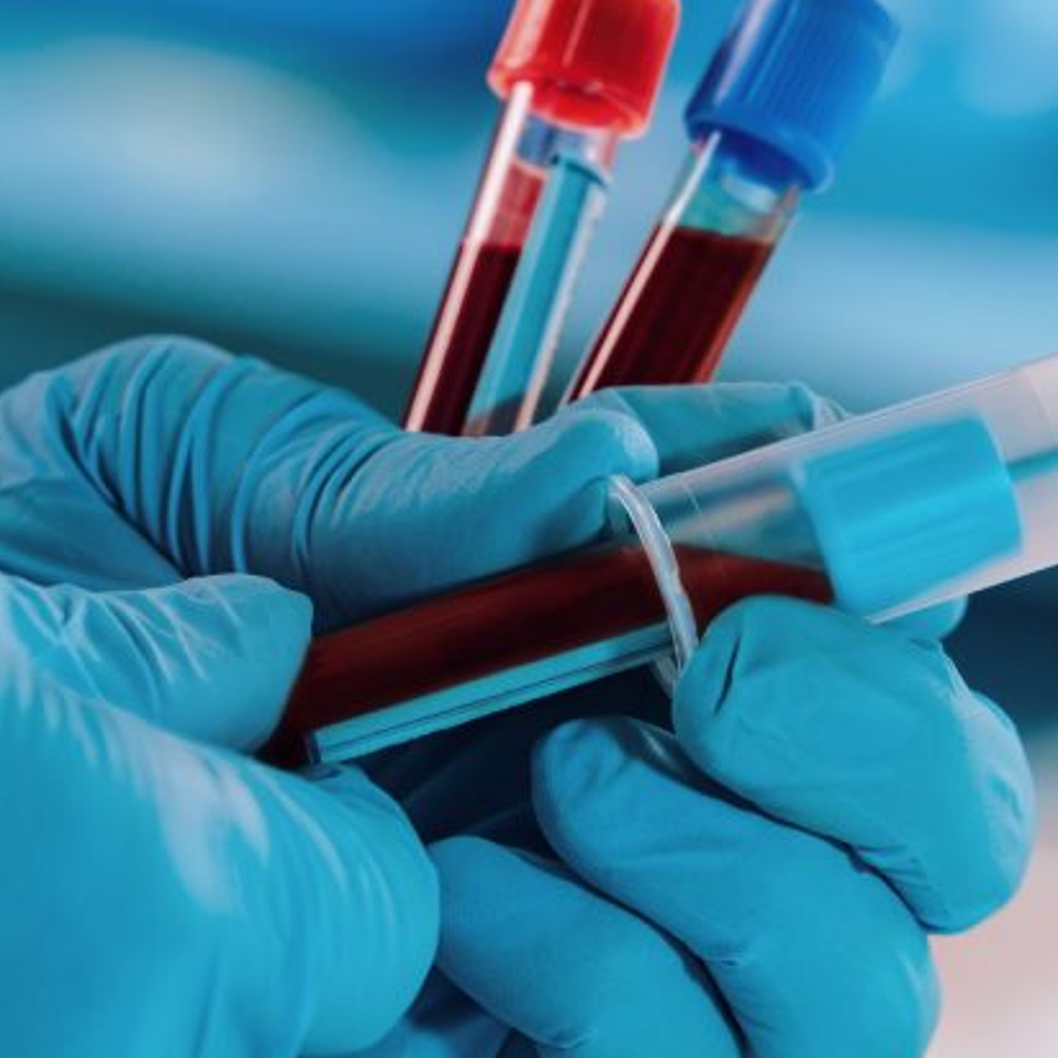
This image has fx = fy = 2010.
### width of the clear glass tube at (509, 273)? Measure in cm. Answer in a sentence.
A gripper closing on the clear glass tube at (509, 273) needs an opening of about 1.2 cm.

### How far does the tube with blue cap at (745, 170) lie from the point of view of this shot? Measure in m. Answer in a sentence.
The tube with blue cap at (745, 170) lies at roughly 0.194 m from the camera.

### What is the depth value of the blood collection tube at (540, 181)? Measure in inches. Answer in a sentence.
The z-distance from the camera to the blood collection tube at (540, 181) is 8.0 in.

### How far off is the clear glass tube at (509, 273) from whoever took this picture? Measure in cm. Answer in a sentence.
The clear glass tube at (509, 273) lies at roughly 20.2 cm from the camera.

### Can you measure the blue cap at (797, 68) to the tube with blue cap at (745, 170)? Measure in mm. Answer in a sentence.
distance from the blue cap at (797, 68) to the tube with blue cap at (745, 170) is roughly 12 mm

